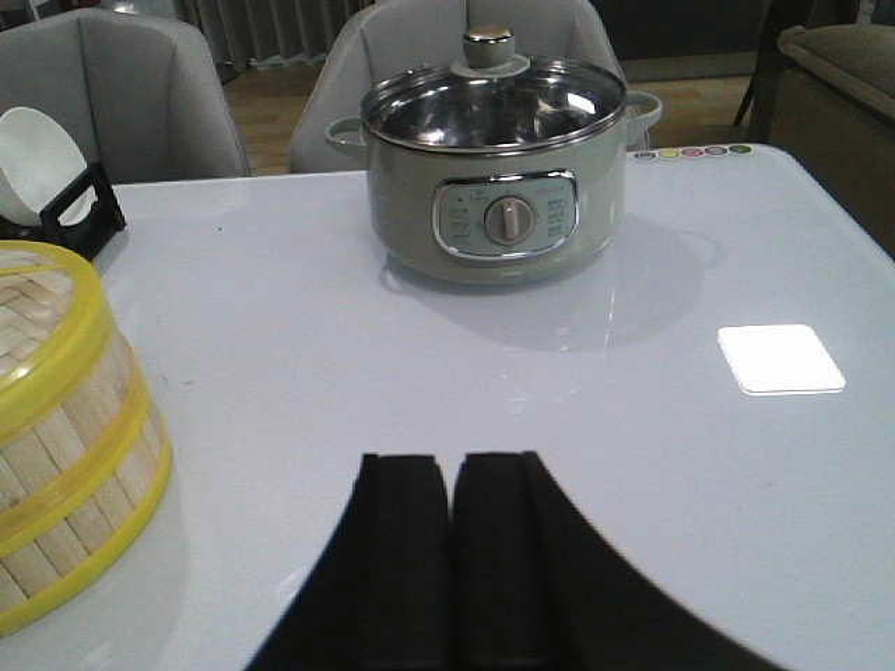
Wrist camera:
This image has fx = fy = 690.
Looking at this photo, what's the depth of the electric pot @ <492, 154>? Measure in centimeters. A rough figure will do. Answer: 53 cm.
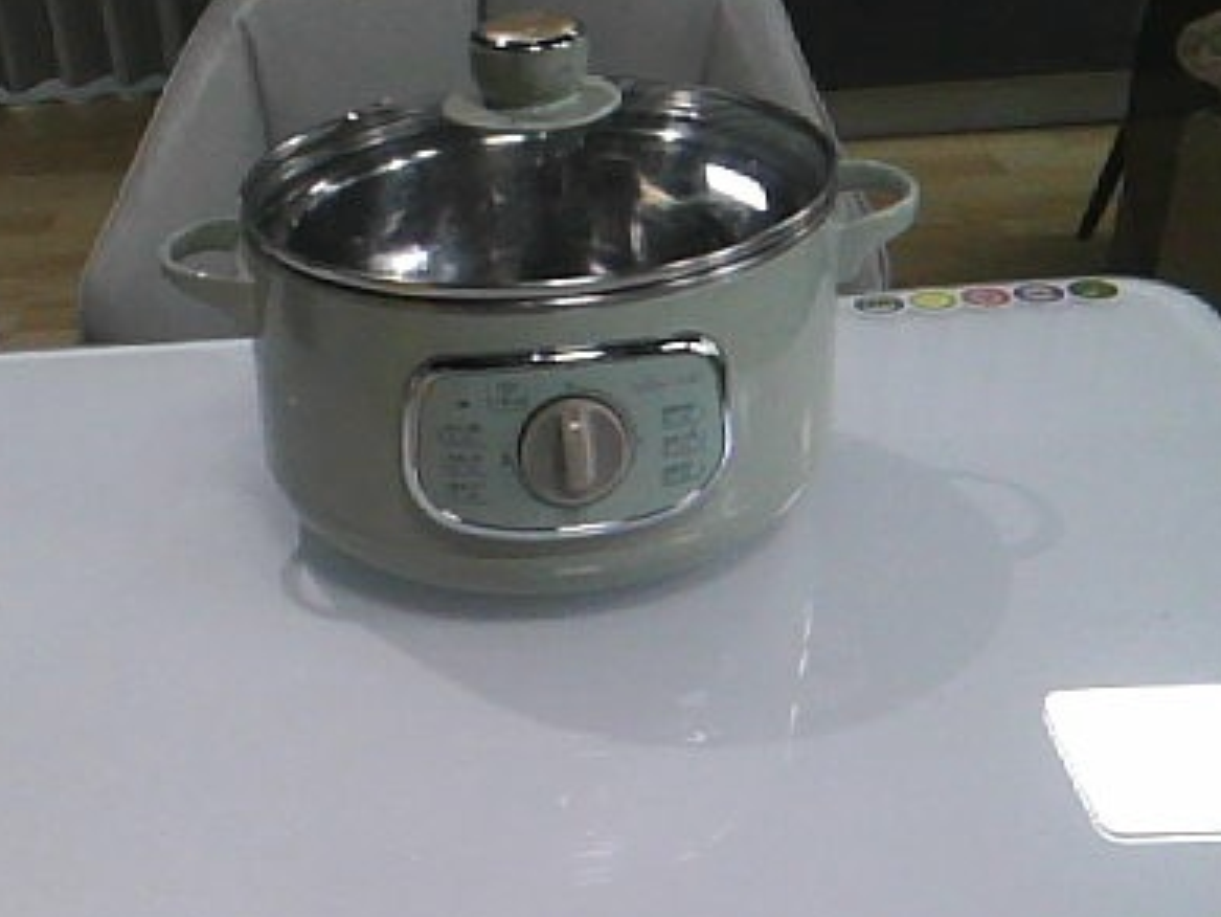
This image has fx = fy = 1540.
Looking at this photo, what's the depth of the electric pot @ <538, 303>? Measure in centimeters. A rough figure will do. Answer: 53 cm.
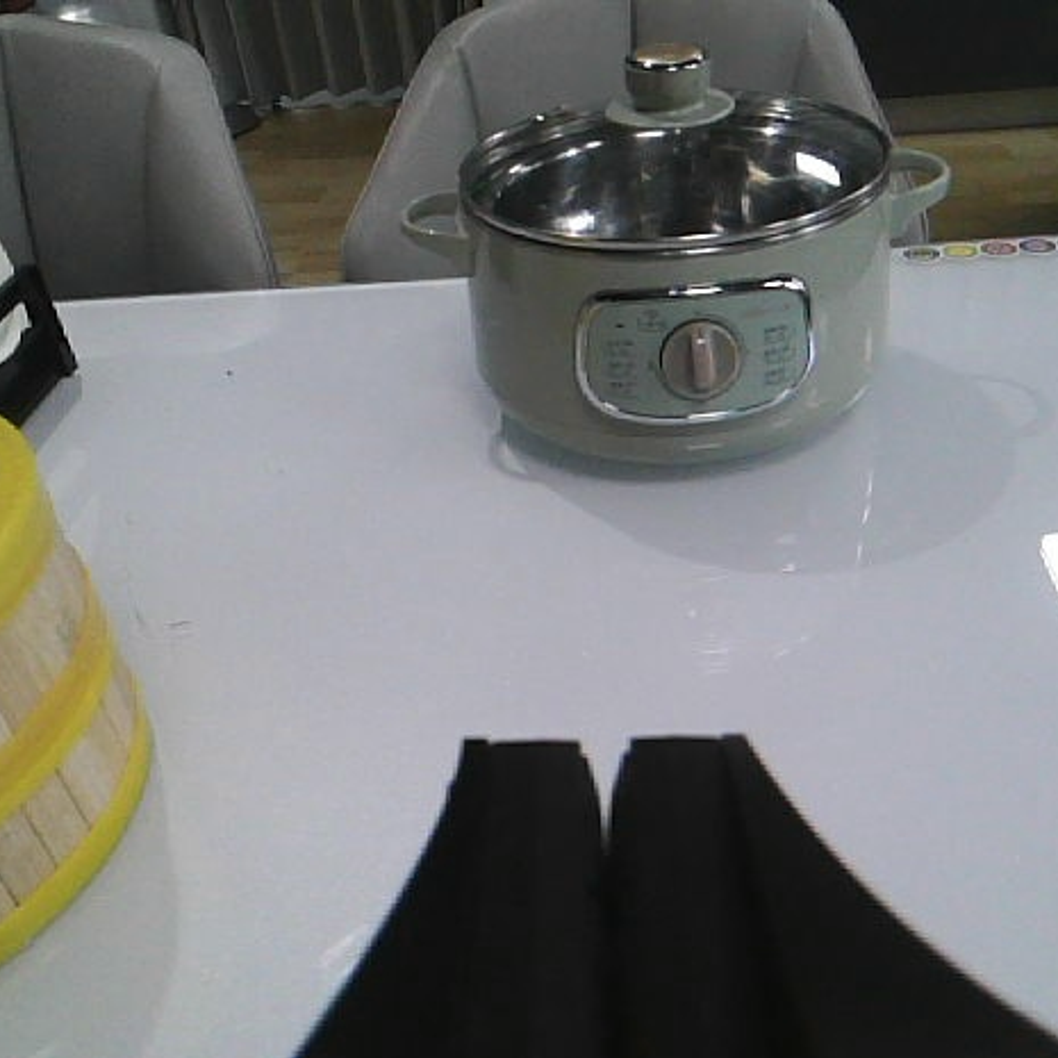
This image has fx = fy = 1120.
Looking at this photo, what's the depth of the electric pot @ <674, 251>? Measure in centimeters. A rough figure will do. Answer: 53 cm.
